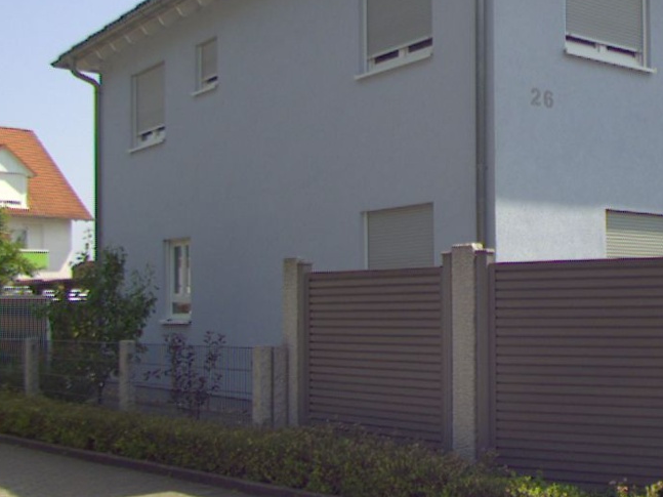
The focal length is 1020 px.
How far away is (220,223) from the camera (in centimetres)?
1553

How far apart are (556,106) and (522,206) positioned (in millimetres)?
1187

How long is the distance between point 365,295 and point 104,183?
11.8 meters

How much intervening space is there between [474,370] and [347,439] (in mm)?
1161

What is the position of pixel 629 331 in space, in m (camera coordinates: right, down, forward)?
(2.06, 0.55, 6.80)

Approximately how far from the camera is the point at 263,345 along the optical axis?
9277mm

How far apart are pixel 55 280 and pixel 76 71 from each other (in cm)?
696

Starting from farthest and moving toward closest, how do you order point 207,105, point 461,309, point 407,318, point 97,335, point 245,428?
point 207,105, point 97,335, point 245,428, point 407,318, point 461,309

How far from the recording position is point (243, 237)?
1492cm

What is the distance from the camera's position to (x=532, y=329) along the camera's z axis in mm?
7243

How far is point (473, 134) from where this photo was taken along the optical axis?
10.6 m

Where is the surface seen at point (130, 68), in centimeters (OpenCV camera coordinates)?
(-339, -300, 1861)

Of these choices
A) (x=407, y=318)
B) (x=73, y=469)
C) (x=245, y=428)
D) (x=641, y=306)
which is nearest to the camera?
(x=641, y=306)

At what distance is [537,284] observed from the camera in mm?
7245

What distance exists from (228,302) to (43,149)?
51201mm

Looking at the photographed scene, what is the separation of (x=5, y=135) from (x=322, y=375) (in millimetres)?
57985

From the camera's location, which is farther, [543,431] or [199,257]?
[199,257]

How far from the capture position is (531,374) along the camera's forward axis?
725 centimetres

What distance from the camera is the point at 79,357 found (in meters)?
14.2

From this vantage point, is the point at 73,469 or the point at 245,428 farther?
the point at 73,469

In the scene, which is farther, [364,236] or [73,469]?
[364,236]

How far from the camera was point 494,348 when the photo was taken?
7.43m

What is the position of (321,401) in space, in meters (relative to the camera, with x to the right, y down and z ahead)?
(-0.06, 1.31, 9.12)
